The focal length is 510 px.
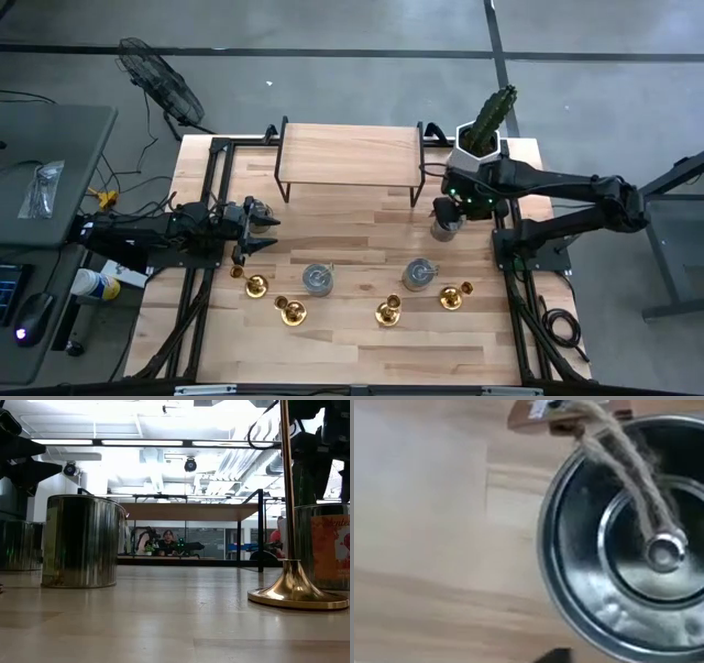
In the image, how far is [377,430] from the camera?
0.893ft

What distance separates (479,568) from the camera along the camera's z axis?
0.886ft

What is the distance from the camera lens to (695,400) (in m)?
0.22

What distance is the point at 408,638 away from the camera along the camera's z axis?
0.29 meters

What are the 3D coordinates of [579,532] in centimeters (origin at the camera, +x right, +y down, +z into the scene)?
(1.6, 0.0, 15.5)

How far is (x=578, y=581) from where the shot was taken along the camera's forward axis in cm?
15.8

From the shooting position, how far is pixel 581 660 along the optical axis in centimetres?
26.3

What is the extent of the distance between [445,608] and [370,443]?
0.09 meters

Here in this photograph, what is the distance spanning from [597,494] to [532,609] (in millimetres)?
128

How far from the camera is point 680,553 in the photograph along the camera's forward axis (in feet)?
0.45

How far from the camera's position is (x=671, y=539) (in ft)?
0.45

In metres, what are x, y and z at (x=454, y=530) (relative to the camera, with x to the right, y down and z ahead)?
(-0.035, 0.000, 0.270)

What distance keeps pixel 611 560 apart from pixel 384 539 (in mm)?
161

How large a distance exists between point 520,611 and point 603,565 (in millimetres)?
120

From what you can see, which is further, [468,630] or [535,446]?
[468,630]

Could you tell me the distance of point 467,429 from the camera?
0.26 metres

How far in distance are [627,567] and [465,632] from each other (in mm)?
148

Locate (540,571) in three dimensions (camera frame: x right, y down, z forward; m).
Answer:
(0.006, 0.020, 0.261)

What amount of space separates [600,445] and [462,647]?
0.579ft
